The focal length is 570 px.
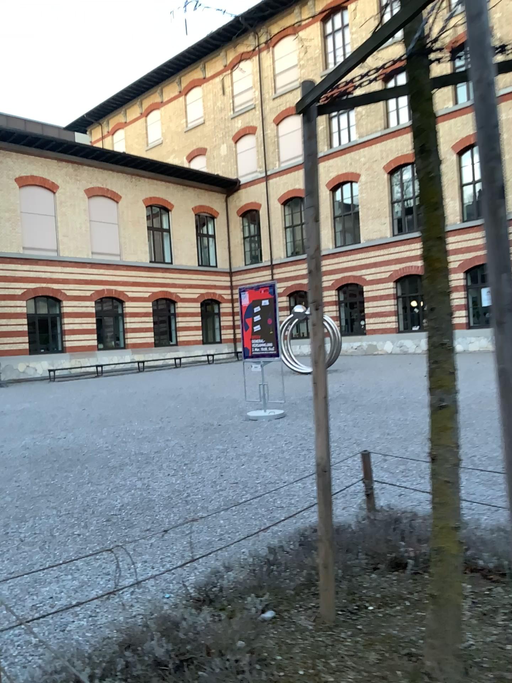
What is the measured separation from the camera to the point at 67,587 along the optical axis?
351 cm

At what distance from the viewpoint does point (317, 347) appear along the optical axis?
2553 millimetres

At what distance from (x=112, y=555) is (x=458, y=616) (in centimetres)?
262

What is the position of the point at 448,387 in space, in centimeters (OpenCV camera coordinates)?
(70, 19, 206)

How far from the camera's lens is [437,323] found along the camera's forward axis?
2.08 meters

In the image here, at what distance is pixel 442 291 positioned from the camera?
6.90 feet

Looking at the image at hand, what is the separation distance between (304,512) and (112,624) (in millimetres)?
1755

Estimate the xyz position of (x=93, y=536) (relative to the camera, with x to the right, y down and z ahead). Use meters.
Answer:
(-1.26, 1.58, 4.43)

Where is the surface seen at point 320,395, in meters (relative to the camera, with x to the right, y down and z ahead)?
(0.30, 0.28, 2.65)

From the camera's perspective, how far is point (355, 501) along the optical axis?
13.6 ft

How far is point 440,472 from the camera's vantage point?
2205mm

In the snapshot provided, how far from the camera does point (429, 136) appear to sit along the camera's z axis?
84.3 inches

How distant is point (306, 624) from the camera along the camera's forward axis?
2.62 m

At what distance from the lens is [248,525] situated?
4.45 metres

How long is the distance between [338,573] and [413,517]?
2.21ft

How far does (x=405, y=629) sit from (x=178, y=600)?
111 cm
